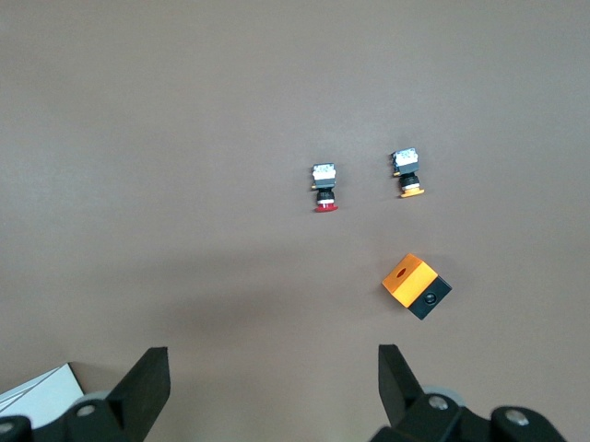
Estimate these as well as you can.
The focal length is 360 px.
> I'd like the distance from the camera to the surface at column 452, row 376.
The surface at column 452, row 376 appears at a camera distance of 25.3 inches.
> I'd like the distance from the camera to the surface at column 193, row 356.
The surface at column 193, row 356 appears at a camera distance of 25.4 inches.
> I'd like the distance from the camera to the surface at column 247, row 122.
The surface at column 247, row 122 appears at a camera distance of 23.6 inches.
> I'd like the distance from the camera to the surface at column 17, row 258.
The surface at column 17, row 258 appears at a camera distance of 24.8 inches.
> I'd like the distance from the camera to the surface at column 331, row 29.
The surface at column 331, row 29 appears at a camera distance of 22.9 inches.
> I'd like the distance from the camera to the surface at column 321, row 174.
The surface at column 321, row 174 appears at a camera distance of 22.9 inches.
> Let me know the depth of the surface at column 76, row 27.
From the lens, the surface at column 76, row 27 is about 23.1 inches away.
